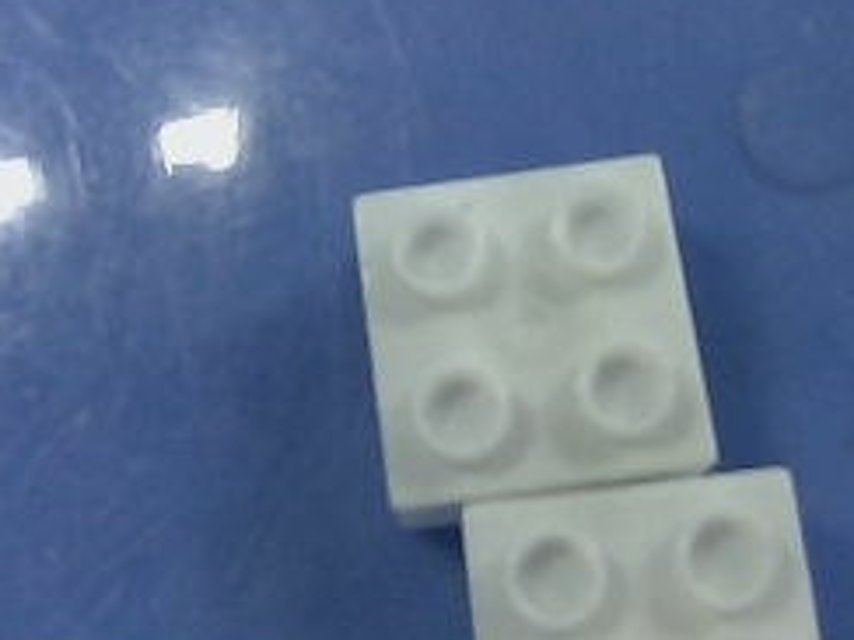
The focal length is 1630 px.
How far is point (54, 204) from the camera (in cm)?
18.8
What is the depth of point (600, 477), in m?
0.159
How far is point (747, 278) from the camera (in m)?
0.185
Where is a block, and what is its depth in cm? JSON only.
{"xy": [530, 330], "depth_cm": 16.3}
